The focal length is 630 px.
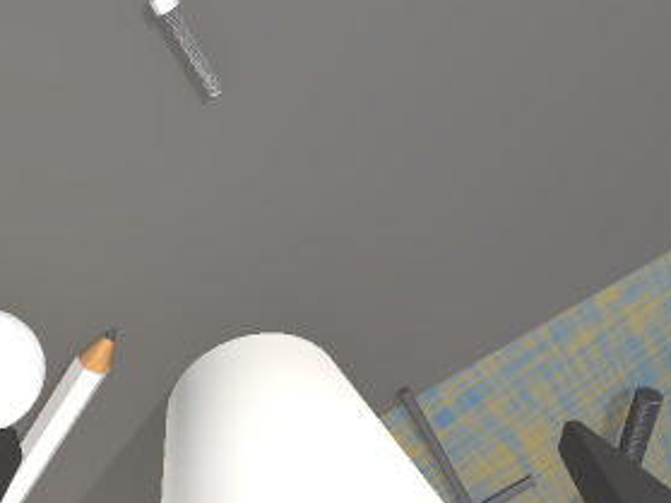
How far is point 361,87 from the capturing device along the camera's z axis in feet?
0.423

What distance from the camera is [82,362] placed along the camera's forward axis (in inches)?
5.11

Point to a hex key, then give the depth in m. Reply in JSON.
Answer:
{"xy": [448, 468], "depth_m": 0.187}

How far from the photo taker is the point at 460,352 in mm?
171

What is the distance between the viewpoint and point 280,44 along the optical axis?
12.0 cm

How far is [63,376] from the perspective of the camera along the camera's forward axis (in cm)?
13.2

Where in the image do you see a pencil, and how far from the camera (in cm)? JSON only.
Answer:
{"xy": [44, 441], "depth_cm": 13.4}

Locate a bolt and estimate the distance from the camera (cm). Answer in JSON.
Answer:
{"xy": [186, 37], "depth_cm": 11.1}

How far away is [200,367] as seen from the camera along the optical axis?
142 millimetres

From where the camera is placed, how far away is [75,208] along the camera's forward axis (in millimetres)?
121
